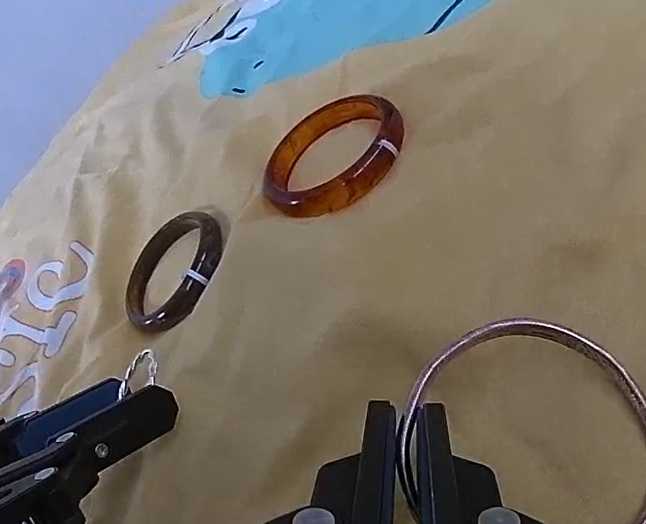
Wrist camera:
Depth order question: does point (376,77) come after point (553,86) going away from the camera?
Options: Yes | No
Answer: Yes
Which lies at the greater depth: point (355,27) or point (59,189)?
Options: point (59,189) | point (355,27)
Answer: point (59,189)
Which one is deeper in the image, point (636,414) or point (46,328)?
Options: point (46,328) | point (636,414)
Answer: point (46,328)
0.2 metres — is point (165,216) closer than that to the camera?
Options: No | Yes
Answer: No
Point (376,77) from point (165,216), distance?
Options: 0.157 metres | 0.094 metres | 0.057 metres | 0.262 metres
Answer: 0.157 metres
